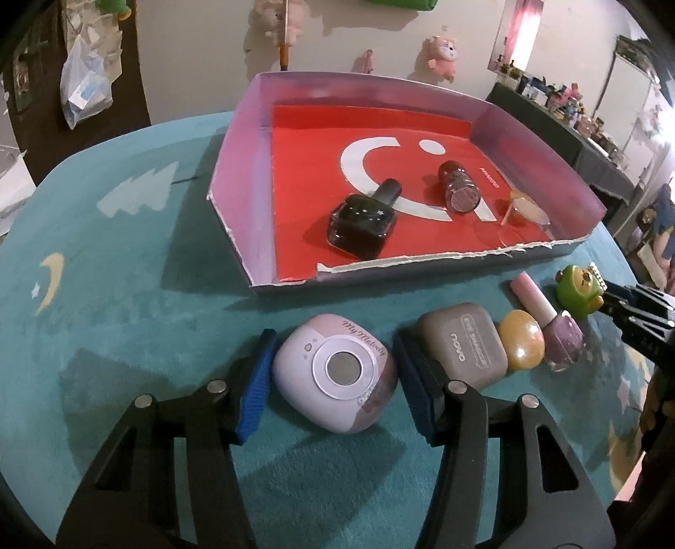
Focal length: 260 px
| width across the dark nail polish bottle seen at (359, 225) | 33 millimeters. |
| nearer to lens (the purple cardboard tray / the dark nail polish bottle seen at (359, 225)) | The dark nail polish bottle. |
